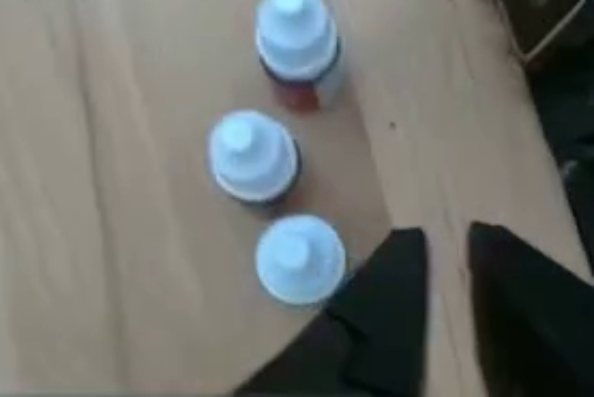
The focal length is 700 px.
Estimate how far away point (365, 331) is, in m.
0.070
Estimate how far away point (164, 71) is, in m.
0.181
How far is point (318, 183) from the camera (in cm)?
17.5
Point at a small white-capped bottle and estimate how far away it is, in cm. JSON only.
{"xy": [297, 26], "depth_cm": 13.9}
